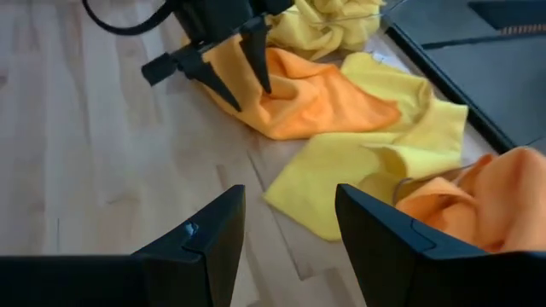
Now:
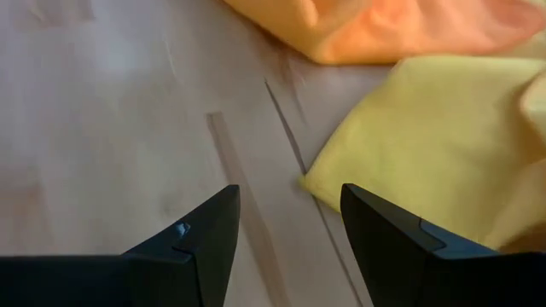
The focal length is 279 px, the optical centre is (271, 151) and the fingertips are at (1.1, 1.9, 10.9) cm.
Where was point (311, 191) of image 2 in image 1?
[268, 201]
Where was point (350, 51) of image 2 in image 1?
[290, 132]
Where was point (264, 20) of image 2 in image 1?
[247, 121]
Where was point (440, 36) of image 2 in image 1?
[340, 123]
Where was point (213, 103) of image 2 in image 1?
[219, 160]
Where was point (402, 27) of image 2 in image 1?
[320, 120]
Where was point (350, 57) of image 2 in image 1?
[290, 135]
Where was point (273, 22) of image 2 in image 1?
[250, 121]
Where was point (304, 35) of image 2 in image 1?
[265, 126]
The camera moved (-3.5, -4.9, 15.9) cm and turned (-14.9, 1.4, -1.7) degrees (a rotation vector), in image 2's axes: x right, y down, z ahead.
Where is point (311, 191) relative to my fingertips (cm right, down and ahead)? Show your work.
Same point in image 1: (268, 201)
Lens distortion: small
With the camera's turn undone = (268, 201) rotated by (14.9, -1.4, 1.7) degrees = (261, 128)
Shift in y = 128 - 191 = -63 px
Pixels from centre = 128 - 151 = -23 px
Depth = (focal length * move down - pixels from centre * move ahead) / shift = (279 * (-4.9) - (-23) * 15.9) / (-63) = (-1367.1 - (-365.7)) / (-63) = -1001.4 / (-63) = 15.9 cm
Right of the camera = (x - centre x) * depth / focal length = (311 - 271) * 15.9 / 279 = 2.3 cm
Down from the camera = (y - centre y) * depth / focal length = (191 - 151) * 15.9 / 279 = 2.3 cm
From the fingertips = (right, down, depth) - fingertips = (2.3, 2.3, 15.9) - (1.1, 1.9, 10.9) = (1.2, 0.4, 5.0) cm
Is that point where the fingertips would close? no
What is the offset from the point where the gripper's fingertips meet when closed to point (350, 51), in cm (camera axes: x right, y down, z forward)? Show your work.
Same point in image 1: (290, 132)
Lens distortion: small
With the camera's turn undone = (290, 132) rotated by (14.9, -1.4, 1.7) degrees = (286, 57)
Shift in x = 286 - 350 = -64 px
Pixels from centre = 286 - 271 = 15 px
Depth = (focal length * move right - pixels from centre * move ahead) / shift = (279 * (-3.5) - 15 * 15.9) / (-64) = (-976.5 - 238.5) / (-64) = -1215 / (-64) = 19.0 cm
Right of the camera = (x - centre x) * depth / focal length = (350 - 271) * 19.0 / 279 = 5.4 cm
Down from the camera = (y - centre y) * depth / focal length = (51 - 151) * 19.0 / 279 = -6.8 cm
From the fingertips = (right, down, depth) - fingertips = (5.4, -6.8, 19.0) - (1.1, 1.9, 10.9) = (4.3, -8.7, 8.1) cm
Is that point where the fingertips would close? no
